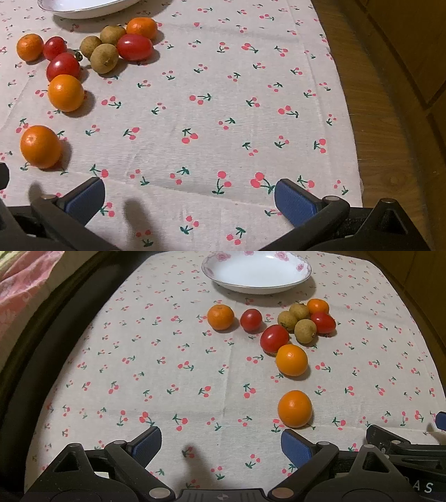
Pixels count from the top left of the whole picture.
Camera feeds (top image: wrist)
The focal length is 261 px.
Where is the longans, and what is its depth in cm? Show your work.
Location: (103, 49)
Edge pixels: (94, 71), (114, 45)
Size in pixels = √((114 - 94)² + (71 - 45)²) = 33 px
Actual size ≈ 3.2 cm
Distance from the camera = focal length · actual size / size in pixels = 261 · 3.2 / 33 = 25.3 cm
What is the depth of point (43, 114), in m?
0.224
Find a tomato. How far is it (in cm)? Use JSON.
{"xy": [63, 65], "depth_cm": 23.0}
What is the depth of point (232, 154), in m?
0.201
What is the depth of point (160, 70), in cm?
25.7
